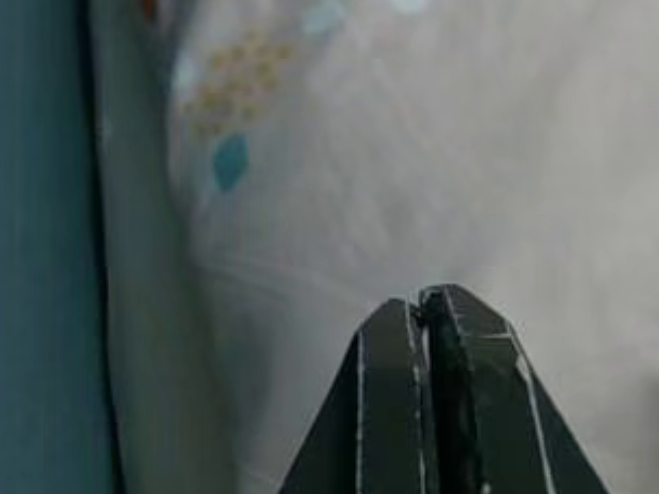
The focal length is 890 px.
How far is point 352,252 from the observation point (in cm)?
27.7

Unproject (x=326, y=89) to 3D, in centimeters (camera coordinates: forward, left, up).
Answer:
(32.0, 0.2, 5.8)

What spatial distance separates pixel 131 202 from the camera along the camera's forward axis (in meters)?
0.444

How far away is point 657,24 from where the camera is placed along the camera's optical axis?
1.024ft

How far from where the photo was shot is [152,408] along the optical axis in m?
0.382

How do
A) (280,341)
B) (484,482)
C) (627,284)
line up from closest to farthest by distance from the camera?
(484,482), (627,284), (280,341)

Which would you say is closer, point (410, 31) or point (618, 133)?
point (618, 133)

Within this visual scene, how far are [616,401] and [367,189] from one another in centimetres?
10.4

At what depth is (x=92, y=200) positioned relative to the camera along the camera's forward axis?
45.6 cm

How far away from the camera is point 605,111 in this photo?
0.944 feet

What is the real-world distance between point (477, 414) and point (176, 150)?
0.298 m

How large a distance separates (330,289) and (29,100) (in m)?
0.183

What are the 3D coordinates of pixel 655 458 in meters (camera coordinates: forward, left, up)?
(0.236, -0.089, -0.058)

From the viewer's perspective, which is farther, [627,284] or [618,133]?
[618,133]

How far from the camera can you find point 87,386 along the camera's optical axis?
37.6cm

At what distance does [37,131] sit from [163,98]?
0.056 meters

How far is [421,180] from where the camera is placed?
0.927 feet

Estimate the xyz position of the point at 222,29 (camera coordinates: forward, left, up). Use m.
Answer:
(0.361, 0.046, 0.091)

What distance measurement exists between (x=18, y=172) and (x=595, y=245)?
8.66 inches

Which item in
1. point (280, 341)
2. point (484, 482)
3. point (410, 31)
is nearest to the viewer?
point (484, 482)

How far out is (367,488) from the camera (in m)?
0.074

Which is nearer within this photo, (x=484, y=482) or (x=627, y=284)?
(x=484, y=482)

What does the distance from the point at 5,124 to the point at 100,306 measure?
0.124 meters
